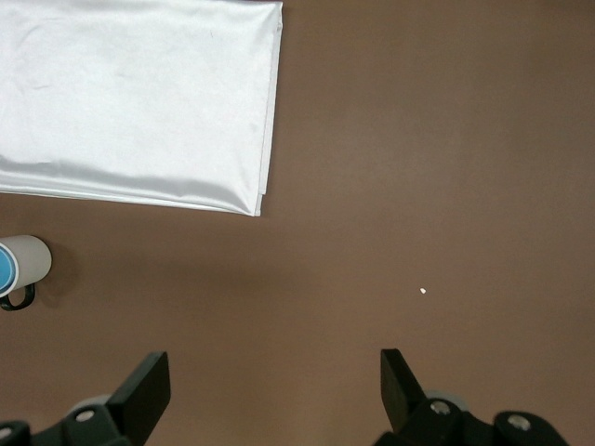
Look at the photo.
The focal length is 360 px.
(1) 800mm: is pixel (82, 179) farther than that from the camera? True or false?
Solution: False
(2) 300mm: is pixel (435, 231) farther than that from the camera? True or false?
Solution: True
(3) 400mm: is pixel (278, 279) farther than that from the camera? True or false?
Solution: True
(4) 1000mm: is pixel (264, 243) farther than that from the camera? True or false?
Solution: False
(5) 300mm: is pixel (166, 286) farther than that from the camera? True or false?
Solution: True
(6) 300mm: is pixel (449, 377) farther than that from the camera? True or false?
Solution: True
